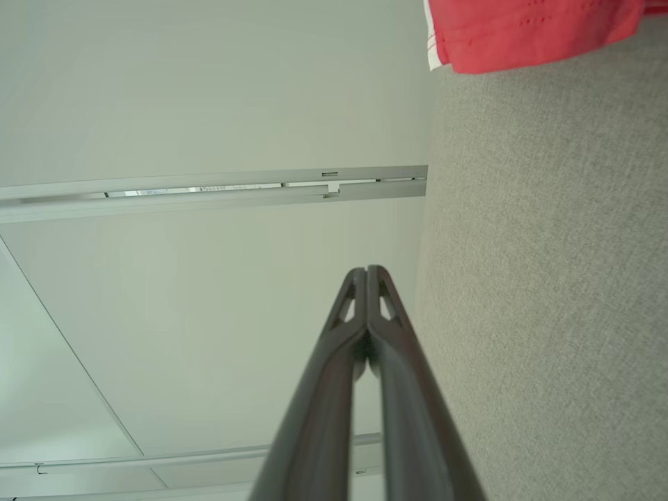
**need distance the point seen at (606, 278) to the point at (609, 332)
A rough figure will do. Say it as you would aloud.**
Two centimetres.

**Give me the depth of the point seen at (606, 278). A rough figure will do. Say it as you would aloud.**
Fourteen centimetres.

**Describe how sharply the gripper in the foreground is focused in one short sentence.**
The gripper is blurry, especially toward the bottom of the photo.

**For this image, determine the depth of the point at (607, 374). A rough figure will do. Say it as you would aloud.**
Fourteen centimetres.

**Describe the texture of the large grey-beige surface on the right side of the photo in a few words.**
Fine, woven, fabric-like texture

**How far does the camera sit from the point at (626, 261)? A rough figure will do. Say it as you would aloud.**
Thirteen centimetres.

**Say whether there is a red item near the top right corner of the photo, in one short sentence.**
Yes, there is a red item near the top right corner.

